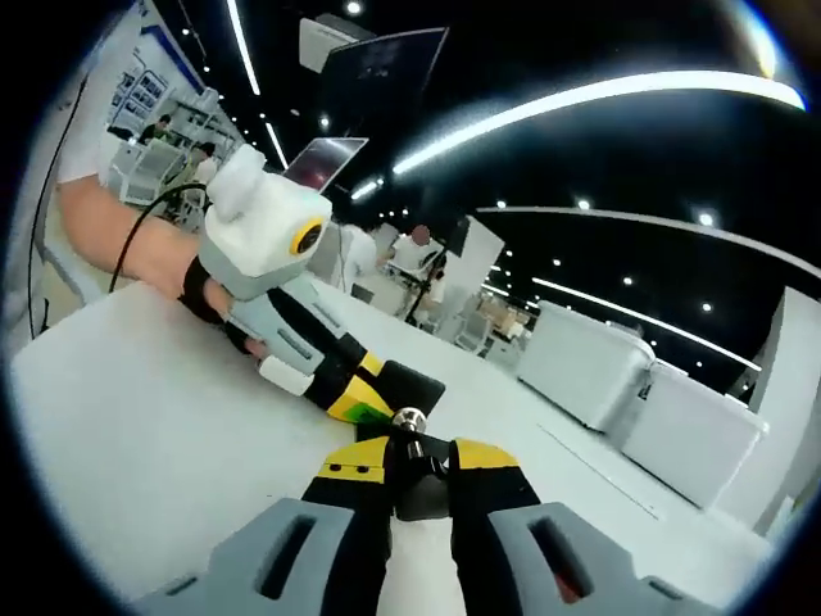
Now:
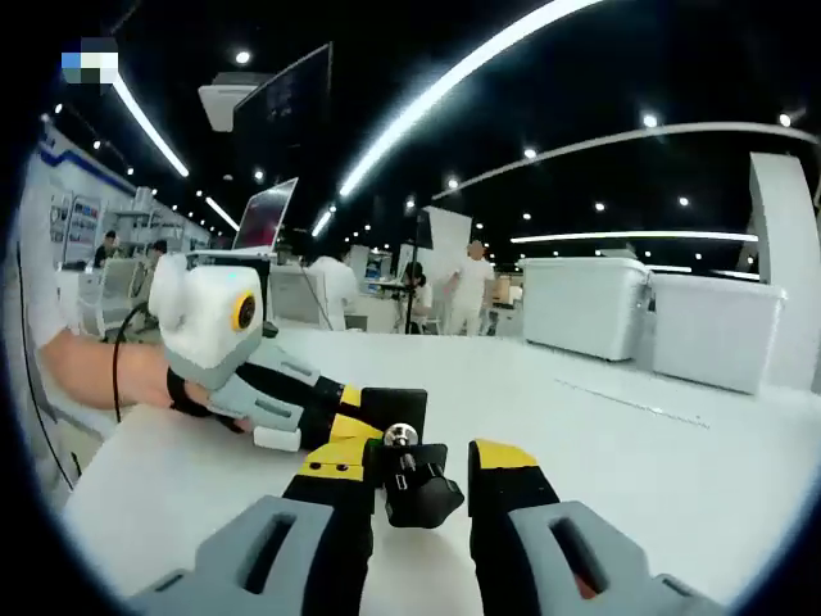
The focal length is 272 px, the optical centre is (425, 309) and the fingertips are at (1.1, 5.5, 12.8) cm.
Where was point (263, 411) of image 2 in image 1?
[283, 342]
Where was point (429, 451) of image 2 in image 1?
[435, 445]
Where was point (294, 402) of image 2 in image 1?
[316, 346]
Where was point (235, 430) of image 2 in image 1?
[241, 350]
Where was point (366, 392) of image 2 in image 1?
[388, 364]
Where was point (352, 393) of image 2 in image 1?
[371, 361]
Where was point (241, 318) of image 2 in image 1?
[302, 242]
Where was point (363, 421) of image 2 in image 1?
[378, 393]
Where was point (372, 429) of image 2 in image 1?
[384, 404]
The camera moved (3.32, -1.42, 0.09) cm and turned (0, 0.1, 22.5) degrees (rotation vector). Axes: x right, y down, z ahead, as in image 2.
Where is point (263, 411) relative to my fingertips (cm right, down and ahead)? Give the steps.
Match in image 1: (283, 342)
Lens distortion: too large to triangulate
Depth by eye ~ 14.0 cm
Right of the camera ~ -10.1 cm
Down from the camera ~ 6.4 cm
From the fingertips = (right, down, depth) - fingertips = (-10.1, 6.4, 14.0) - (1.1, 5.5, 12.8) = (-11.2, 0.9, 1.2) cm
If I closed now, would that point be between the fingertips? no
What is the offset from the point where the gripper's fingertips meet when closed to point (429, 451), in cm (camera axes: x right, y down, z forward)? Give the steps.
Match in image 1: (435, 445)
Lens distortion: too large to triangulate
Depth by eye ~ 14.3 cm
Right of the camera ~ 0.2 cm
Down from the camera ~ 8.2 cm
From the fingertips = (right, down, depth) - fingertips = (0.2, 8.2, 14.3) - (1.1, 5.5, 12.8) = (-0.9, 2.7, 1.5) cm
If I closed now, would that point be between the fingertips? no
